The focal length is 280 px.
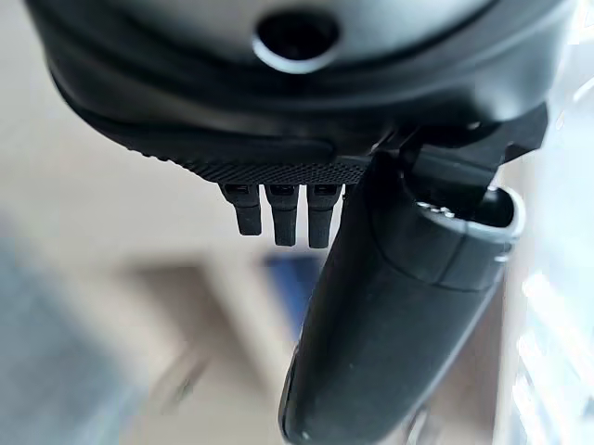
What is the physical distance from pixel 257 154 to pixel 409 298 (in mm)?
45

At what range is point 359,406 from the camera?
2.70 inches

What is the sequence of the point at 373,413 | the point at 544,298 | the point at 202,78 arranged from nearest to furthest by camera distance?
the point at 202,78
the point at 373,413
the point at 544,298

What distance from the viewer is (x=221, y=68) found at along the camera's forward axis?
4.5cm

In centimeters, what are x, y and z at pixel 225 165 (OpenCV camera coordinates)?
(-2.5, -2.0, 8.2)

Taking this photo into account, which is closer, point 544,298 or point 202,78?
point 202,78

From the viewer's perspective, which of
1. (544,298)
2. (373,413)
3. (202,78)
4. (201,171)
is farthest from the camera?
(544,298)

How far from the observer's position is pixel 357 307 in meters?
0.059

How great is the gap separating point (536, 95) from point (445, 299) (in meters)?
0.040

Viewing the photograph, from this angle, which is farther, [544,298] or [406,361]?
[544,298]

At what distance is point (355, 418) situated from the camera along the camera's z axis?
0.232 ft

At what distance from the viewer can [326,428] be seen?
0.243 ft

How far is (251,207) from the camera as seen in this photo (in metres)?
0.150

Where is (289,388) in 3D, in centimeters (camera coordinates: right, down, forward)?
(-0.6, 4.5, 8.1)

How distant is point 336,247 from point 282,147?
0.025 meters

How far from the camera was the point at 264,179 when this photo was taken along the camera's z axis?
3.75 inches

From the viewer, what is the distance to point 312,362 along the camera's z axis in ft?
0.230

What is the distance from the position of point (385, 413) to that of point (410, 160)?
60 mm

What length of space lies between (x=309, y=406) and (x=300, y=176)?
6.7cm

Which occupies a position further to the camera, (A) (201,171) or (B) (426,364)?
(A) (201,171)

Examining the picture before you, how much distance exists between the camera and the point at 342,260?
6.1cm

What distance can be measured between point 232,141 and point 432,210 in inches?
1.68

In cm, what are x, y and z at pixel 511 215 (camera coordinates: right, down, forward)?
(3.9, -0.3, 5.5)
